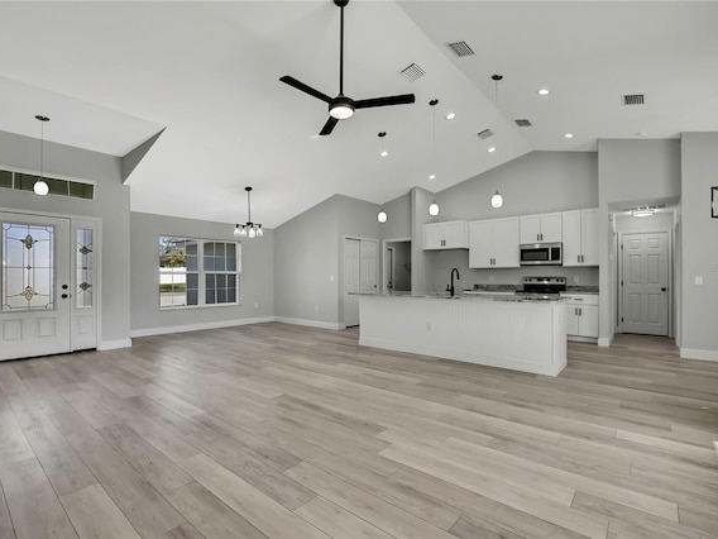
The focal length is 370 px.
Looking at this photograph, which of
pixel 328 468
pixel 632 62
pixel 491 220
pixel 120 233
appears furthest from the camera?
pixel 491 220

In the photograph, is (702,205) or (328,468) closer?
(328,468)

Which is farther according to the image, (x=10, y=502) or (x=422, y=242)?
(x=422, y=242)

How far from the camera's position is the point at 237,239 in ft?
29.4

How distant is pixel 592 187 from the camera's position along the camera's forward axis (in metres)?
6.92

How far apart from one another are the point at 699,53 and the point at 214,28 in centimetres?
454

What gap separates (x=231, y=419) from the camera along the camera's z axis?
3198 mm

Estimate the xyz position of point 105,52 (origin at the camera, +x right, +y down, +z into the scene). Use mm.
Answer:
(-2494, -2133, 3622)

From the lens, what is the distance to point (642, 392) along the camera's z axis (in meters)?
3.91

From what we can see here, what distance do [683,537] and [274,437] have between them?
2.44 meters

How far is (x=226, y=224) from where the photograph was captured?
8741 millimetres

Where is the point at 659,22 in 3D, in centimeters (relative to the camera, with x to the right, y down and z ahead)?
(250, -206, 311)

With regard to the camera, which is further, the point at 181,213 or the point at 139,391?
the point at 181,213

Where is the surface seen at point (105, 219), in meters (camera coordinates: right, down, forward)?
(-4.22, -0.83, 6.13)

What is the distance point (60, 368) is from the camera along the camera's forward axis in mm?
4912

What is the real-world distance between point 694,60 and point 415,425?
432 cm

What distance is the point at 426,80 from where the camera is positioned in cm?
466

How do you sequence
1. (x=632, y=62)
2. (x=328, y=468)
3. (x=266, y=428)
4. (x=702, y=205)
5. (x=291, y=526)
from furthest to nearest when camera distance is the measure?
(x=702, y=205) > (x=632, y=62) > (x=266, y=428) > (x=328, y=468) > (x=291, y=526)

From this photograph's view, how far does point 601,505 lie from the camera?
79.4 inches

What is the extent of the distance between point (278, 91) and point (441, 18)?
6.88ft

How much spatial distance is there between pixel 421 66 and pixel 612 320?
6023 mm

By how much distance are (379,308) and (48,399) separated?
4.34 m

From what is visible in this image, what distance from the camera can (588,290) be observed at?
6731 millimetres
